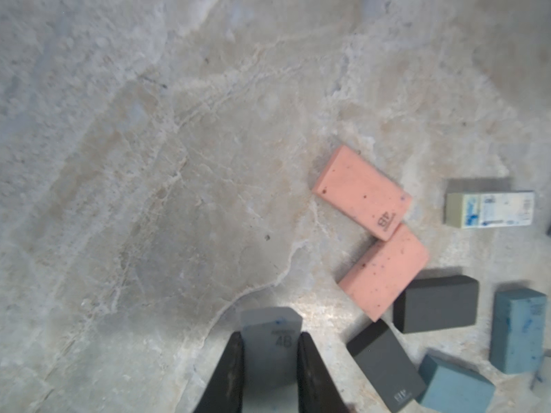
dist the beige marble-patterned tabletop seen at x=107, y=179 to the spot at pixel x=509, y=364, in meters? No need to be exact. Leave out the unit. 0.24
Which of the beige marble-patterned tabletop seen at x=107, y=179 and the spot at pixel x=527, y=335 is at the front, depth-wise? beige marble-patterned tabletop seen at x=107, y=179
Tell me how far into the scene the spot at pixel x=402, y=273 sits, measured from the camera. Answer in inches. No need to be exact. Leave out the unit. 5
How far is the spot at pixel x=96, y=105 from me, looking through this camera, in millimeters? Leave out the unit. 97
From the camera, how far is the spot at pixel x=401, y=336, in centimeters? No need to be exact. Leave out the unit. 13
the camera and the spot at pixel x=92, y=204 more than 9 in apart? no
